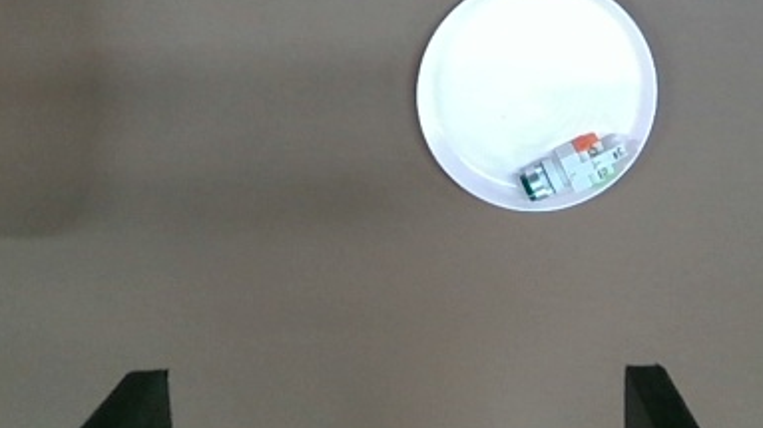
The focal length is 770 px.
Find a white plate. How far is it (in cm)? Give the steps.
Pixel: (538, 60)
Endpoints: (417, 93), (656, 93)
Apparent size = 656 − 417 = 239 px
Physical size ≈ 18.4 cm
Distance from the camera = focal length × physical size ÷ apparent size = 770 × 18.4 ÷ 239 = 59.3 cm
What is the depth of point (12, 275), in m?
0.645
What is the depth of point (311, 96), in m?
0.614
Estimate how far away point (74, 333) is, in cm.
65.3
